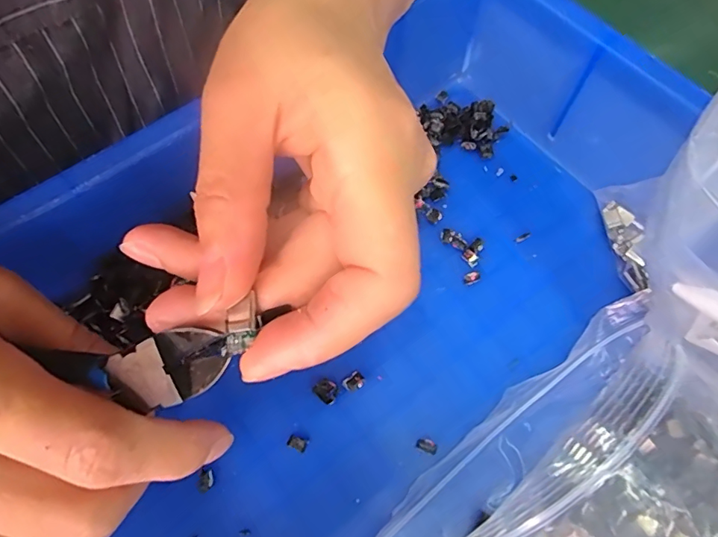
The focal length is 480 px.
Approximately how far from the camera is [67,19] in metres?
0.181

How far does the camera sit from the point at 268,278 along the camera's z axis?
12.4 cm

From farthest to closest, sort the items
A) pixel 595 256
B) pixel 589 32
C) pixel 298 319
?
1. pixel 595 256
2. pixel 589 32
3. pixel 298 319

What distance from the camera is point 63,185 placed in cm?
18.7

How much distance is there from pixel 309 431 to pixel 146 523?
76 millimetres

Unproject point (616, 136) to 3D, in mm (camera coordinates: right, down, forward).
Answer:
(131, -67, 244)

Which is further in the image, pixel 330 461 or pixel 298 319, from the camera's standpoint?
pixel 330 461

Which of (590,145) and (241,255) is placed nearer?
(241,255)

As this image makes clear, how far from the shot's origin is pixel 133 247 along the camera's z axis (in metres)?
0.144

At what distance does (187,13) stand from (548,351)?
0.230 metres

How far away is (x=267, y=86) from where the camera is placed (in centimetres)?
12.2

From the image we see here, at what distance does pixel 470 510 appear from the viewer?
0.204m

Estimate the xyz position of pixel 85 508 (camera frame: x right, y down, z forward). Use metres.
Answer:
(-0.072, 0.063, 0.127)

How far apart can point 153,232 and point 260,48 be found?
2.41 inches

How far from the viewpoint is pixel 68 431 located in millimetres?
116

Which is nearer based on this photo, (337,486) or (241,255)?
(241,255)

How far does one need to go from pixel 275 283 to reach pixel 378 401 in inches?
4.64

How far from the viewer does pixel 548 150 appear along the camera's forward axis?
0.919 ft

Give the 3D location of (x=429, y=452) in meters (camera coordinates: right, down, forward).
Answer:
(0.031, 0.081, 0.211)

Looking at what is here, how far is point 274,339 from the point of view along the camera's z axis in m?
0.113

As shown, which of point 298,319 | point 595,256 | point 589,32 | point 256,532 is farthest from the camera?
point 595,256

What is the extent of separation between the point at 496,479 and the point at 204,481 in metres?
0.125

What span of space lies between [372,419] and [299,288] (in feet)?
0.386
